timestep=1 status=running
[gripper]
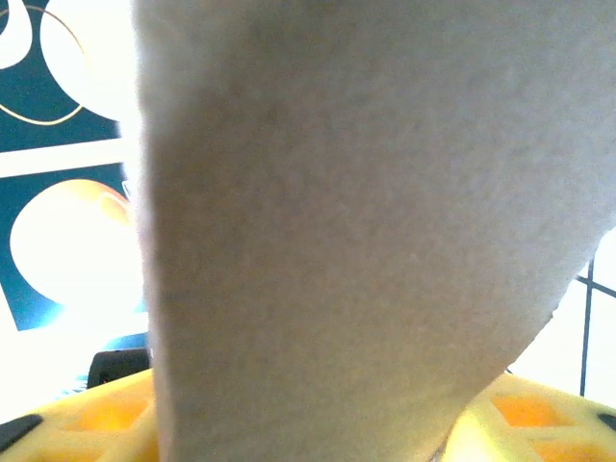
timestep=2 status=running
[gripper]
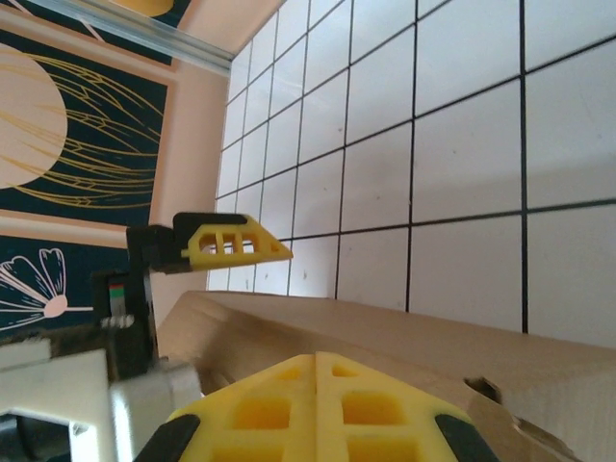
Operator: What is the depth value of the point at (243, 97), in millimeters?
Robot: roughly 721 mm
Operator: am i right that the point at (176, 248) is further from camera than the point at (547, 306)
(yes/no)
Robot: no
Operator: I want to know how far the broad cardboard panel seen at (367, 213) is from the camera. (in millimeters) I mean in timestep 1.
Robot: roughly 52 mm
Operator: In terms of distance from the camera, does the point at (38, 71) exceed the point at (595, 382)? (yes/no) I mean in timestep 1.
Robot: yes
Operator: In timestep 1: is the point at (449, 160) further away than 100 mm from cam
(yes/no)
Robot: no
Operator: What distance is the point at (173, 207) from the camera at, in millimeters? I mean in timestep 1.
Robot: roughly 45 mm
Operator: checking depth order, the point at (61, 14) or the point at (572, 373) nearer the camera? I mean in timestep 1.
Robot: the point at (572, 373)
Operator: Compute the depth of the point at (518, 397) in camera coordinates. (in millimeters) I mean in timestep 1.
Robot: roughly 69 mm
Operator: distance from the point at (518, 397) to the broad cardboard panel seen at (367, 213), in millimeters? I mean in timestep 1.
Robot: roughly 48 mm
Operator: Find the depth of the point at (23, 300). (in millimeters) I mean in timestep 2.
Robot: roughly 635 mm
